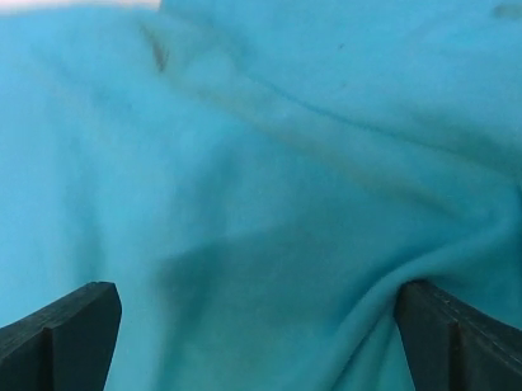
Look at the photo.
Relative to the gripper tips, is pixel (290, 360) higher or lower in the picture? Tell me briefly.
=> In the picture, pixel (290, 360) appears lower than the gripper tips.
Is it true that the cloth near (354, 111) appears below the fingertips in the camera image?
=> No.
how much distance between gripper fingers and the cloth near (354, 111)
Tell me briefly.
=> Distance from the fingertips to the cloth: 6.2cm.
